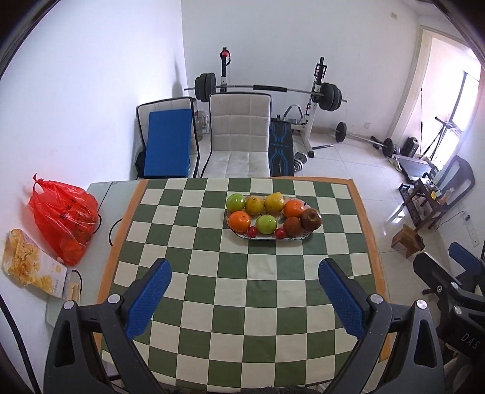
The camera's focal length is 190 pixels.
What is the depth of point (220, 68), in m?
1.687
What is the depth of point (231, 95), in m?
0.997
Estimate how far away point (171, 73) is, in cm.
135.6
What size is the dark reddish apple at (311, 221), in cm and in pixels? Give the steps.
Physical span ≈ 6.2 cm
Endpoints: (305, 209), (315, 229)
Span in pixels = √((315 − 305)² + (229 − 209)²) = 22 px
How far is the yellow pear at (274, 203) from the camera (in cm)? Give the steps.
Physical span ≈ 5.7 cm
Endpoints: (270, 194), (279, 212)
Span in pixels = √((279 − 270)² + (212 − 194)²) = 20 px
Depth = focal length × physical span ÷ span in pixels = 190 × 5.7 ÷ 20 = 54.1 cm
